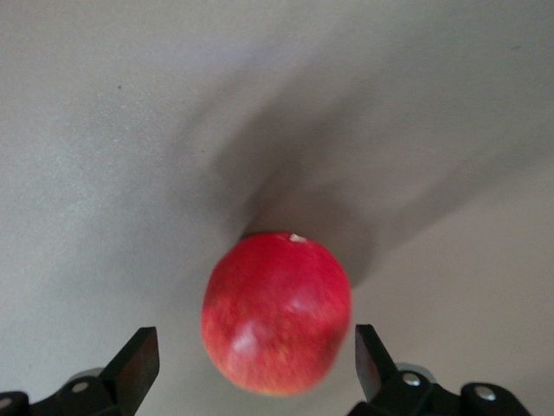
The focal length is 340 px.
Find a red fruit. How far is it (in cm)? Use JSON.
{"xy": [275, 309], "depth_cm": 13.7}
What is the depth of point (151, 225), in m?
0.186
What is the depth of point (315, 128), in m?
0.161
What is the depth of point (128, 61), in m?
0.147
